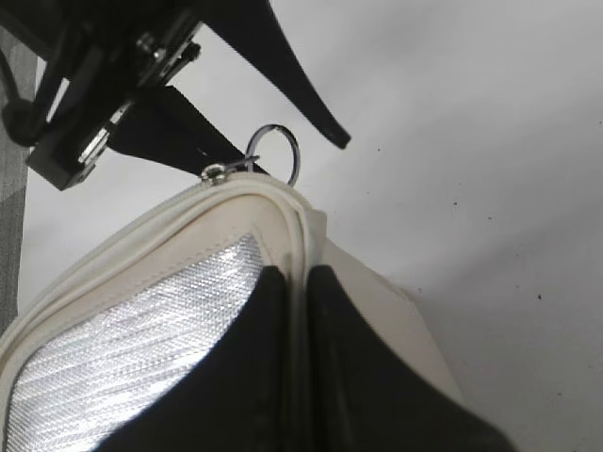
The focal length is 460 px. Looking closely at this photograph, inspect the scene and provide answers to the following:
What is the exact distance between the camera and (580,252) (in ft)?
0.852

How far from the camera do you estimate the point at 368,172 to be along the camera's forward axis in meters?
0.344

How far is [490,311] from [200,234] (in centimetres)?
19.1

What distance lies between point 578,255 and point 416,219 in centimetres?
9.5

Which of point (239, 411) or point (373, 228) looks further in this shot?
point (373, 228)

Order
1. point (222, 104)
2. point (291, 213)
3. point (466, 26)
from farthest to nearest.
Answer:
point (222, 104) > point (466, 26) > point (291, 213)

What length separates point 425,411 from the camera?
0.205 feet

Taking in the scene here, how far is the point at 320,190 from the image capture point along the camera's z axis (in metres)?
0.360

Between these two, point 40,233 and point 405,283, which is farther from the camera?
point 40,233

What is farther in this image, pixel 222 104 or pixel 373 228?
pixel 222 104

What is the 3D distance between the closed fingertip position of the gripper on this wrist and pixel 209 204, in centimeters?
5.9

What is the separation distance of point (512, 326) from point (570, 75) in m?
0.162

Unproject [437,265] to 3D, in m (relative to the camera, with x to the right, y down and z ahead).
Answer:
(0.086, 0.036, 0.297)

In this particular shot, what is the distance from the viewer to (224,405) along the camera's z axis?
0.213 feet

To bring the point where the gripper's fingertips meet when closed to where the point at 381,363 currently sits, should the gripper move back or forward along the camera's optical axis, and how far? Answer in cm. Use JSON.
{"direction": "back", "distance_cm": 4.5}

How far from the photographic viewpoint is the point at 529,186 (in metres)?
0.284

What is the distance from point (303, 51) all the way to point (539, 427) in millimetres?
333

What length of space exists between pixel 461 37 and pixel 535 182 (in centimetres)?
12.8

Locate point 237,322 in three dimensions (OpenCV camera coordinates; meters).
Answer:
(-0.013, 0.022, 0.090)

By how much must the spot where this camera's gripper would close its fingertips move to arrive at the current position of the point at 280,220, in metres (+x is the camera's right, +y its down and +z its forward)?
(-0.006, -0.022, 0.022)

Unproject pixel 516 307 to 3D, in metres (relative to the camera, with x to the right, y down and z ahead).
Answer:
(0.122, 0.056, 0.267)

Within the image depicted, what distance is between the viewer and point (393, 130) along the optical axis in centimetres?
34.5

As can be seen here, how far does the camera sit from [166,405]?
65 mm

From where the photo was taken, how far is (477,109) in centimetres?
31.8

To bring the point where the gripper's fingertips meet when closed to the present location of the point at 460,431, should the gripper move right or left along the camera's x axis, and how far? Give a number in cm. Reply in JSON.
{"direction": "right", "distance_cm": 2.0}

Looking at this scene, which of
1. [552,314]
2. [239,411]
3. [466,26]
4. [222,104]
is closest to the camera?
[239,411]

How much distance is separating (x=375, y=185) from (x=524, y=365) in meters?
0.148
